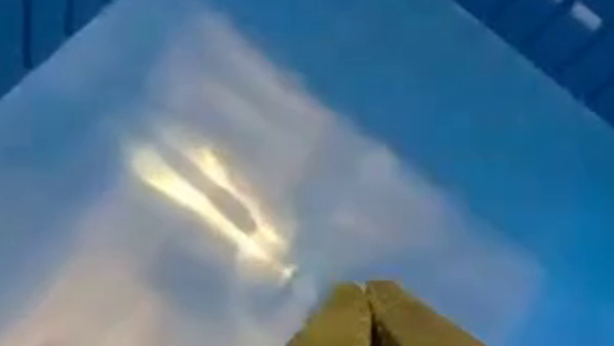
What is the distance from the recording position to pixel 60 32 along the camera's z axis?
1.171 ft

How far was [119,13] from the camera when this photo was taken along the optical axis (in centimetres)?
39.0

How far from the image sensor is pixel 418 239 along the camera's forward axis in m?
0.40

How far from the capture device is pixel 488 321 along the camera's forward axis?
0.39 metres

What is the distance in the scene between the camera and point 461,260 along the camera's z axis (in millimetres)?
402
